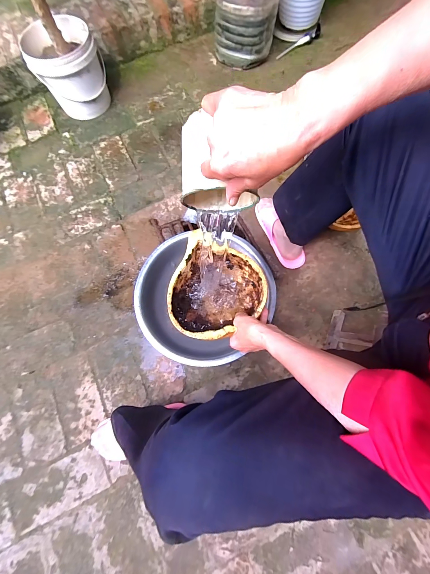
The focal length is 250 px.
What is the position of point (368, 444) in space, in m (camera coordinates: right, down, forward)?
(0.159, 0.163, 0.263)

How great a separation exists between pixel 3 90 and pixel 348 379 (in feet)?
4.57

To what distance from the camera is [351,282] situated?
743 mm

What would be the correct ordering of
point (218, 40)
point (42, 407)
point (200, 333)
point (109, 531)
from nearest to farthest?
point (200, 333) → point (109, 531) → point (42, 407) → point (218, 40)

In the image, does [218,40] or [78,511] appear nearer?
[78,511]

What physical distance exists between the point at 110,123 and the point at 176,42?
464 mm

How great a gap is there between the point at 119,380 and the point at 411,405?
0.64m

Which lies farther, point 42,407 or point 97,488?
point 42,407

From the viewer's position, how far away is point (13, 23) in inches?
36.28

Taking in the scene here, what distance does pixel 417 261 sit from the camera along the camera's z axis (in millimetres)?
383

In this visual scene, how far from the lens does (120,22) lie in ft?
3.04

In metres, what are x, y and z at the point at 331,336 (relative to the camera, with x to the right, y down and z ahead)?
(0.314, 0.134, 0.681)

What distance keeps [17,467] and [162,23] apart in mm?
1502

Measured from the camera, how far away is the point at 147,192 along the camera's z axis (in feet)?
2.80

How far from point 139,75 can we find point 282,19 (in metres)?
0.59

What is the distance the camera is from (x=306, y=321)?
2.351 feet

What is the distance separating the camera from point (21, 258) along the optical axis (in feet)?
2.60

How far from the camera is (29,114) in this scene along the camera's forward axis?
0.95 m

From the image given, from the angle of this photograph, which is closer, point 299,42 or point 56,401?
point 56,401

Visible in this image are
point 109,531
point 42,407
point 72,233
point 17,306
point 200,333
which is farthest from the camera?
point 72,233

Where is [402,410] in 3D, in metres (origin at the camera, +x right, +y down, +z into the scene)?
(0.185, 0.122, 0.250)

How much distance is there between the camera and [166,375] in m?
0.68

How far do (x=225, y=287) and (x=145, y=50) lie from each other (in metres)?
1.08
